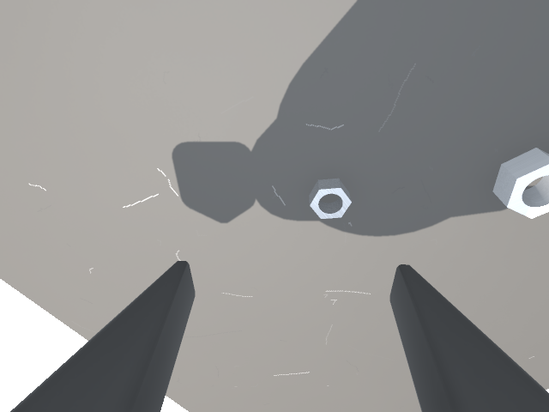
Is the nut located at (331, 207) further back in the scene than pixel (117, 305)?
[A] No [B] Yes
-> A
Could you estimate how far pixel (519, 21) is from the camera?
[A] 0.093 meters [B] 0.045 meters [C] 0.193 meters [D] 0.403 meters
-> A
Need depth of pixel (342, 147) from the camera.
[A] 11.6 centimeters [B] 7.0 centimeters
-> A
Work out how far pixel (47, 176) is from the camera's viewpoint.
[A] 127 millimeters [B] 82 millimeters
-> A
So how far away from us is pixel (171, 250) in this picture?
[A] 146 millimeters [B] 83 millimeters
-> A
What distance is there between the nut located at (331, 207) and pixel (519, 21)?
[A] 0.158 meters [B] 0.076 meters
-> B
